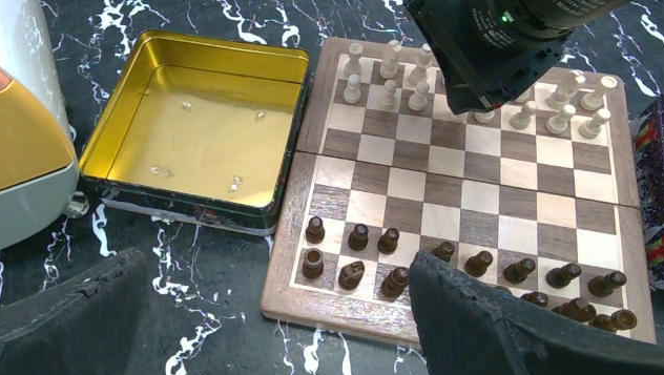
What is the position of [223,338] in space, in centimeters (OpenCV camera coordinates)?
(-8.7, 12.0, 35.0)

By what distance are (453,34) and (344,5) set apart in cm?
26.0

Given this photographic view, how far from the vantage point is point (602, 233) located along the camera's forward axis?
384mm

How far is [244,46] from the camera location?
0.44 m

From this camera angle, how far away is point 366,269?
0.36m

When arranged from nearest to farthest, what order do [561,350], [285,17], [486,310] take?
1. [561,350]
2. [486,310]
3. [285,17]

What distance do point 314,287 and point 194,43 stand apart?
267 millimetres

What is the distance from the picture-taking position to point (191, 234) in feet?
1.28

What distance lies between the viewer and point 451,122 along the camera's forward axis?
0.43 m

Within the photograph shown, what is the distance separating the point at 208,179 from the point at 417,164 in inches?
7.40

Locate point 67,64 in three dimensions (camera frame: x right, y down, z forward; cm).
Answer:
(-28.9, -13.5, 47.2)

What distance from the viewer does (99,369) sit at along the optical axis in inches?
4.04

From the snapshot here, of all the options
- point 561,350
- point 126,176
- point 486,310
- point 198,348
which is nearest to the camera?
point 561,350

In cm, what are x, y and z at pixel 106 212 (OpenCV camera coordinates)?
(-20.5, 2.3, 39.4)

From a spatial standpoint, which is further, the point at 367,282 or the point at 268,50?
the point at 268,50

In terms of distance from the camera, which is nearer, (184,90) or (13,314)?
(13,314)

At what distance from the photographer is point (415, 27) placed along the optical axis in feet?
1.71

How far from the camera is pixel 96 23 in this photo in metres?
0.50

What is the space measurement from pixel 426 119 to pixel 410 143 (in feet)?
0.10

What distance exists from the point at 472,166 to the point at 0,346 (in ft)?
1.26

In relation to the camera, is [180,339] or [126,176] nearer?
[180,339]

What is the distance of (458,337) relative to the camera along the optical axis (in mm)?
110

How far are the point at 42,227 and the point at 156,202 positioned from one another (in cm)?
9.6
